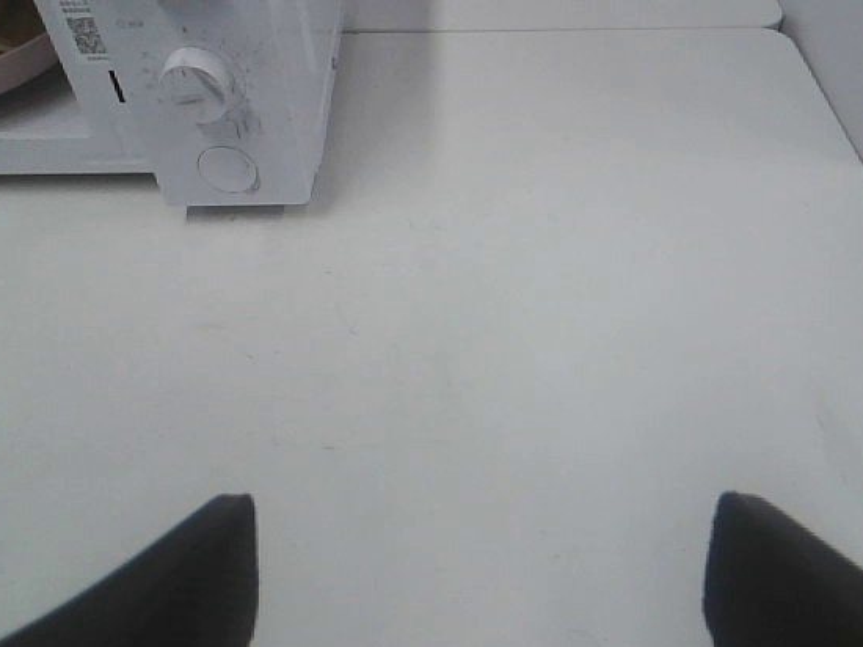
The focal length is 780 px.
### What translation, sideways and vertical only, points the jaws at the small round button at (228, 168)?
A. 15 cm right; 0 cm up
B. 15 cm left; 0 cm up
B

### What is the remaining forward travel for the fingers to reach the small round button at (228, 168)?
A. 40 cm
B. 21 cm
A

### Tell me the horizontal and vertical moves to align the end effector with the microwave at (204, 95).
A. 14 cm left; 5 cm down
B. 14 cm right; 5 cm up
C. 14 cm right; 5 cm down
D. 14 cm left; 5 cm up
D

